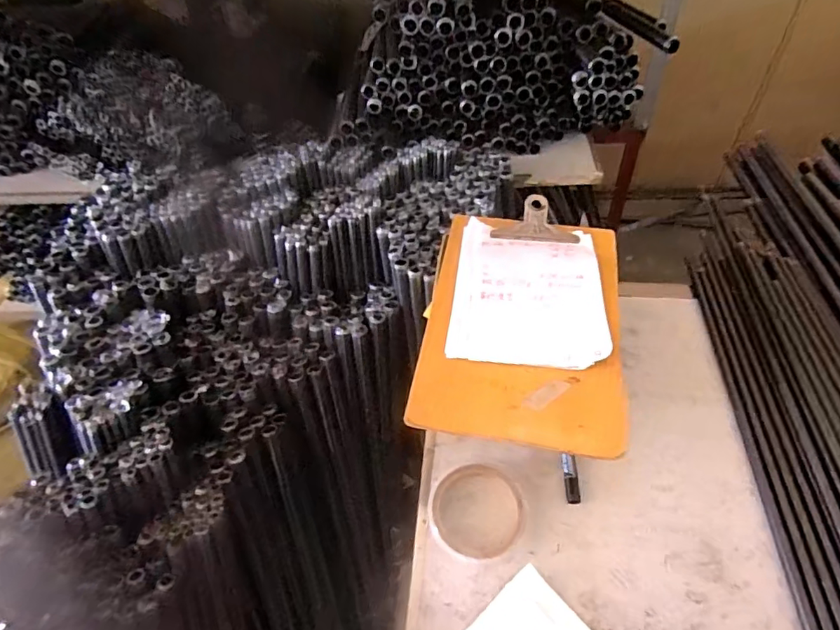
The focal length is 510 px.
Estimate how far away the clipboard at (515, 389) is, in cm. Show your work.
Opposite edges: (535, 195), (535, 446)
Real span ≈ 26.4 cm
Span in pixels = 446 - 195 = 251 px
Depth = focal length * real span / span in pixels = 510 * 26.4 / 251 = 53.6 cm
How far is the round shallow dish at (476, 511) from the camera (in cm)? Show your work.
Opposite edges: (476, 464), (476, 559)
Real span ≈ 9.5 cm
Span in pixels = 559 - 464 = 95 px
Depth = focal length * real span / span in pixels = 510 * 9.5 / 95 = 51.0 cm
